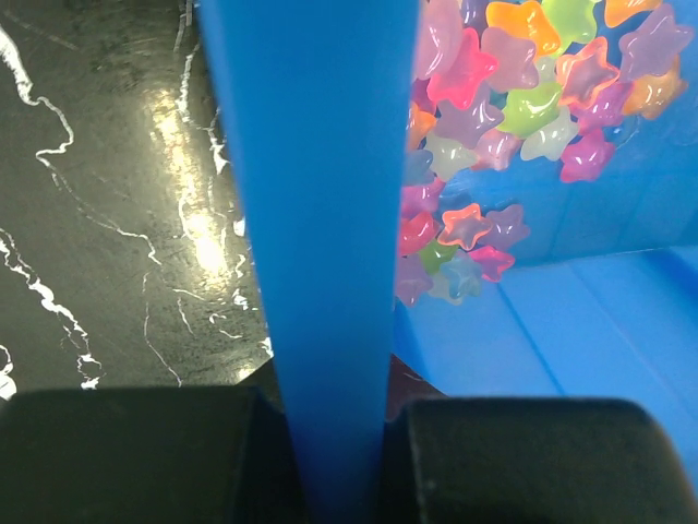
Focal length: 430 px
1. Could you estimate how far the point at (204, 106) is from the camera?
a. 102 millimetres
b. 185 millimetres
b
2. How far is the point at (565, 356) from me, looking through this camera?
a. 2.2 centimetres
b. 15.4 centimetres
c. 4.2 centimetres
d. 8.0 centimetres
b
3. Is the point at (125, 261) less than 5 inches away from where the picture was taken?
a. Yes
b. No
b
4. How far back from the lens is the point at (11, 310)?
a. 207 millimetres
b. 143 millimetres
a
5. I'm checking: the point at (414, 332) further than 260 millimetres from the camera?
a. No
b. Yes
a
